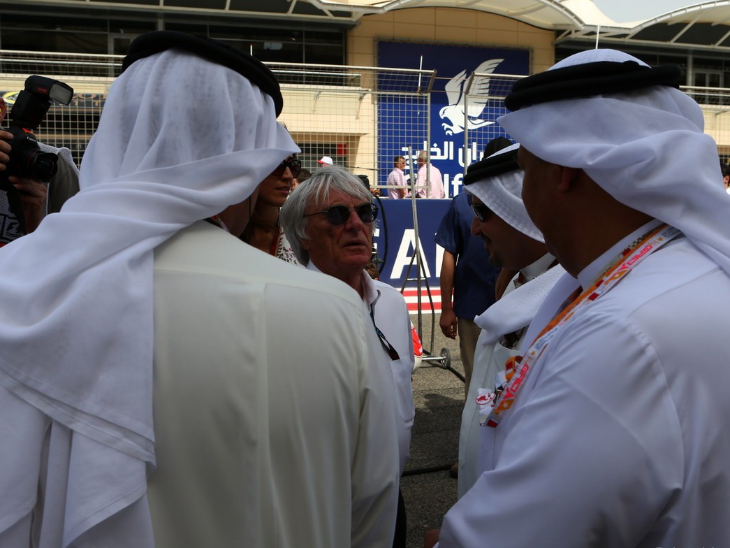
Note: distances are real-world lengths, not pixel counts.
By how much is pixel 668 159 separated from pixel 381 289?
1958mm

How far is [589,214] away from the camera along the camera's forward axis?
154cm

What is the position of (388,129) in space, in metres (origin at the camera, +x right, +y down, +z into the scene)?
(0.35, -2.09, 10.15)

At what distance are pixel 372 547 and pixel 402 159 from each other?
9.63 metres

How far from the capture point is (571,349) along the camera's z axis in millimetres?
1297

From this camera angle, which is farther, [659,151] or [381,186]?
[381,186]

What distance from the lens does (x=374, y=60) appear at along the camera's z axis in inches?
823

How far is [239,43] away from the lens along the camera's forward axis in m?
19.5

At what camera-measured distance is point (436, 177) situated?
13636mm

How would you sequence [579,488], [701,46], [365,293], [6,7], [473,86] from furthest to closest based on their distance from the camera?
1. [701,46]
2. [6,7]
3. [473,86]
4. [365,293]
5. [579,488]

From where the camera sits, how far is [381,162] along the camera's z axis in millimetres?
10937

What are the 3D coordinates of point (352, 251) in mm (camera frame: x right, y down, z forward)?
(-57, -101, 3227)

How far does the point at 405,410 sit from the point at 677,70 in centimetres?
174

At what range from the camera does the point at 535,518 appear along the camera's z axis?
4.07 ft

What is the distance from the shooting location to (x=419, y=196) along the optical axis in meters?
11.1

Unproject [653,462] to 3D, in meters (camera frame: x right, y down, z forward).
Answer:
(0.49, 0.32, 1.18)

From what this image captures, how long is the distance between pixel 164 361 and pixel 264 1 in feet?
64.3

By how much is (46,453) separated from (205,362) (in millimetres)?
318

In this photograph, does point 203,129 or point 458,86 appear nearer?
point 203,129

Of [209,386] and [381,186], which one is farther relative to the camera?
[381,186]

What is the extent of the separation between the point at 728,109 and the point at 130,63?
11.9 m

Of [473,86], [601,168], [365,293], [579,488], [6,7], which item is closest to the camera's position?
[579,488]

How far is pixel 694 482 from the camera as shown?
1.20 metres
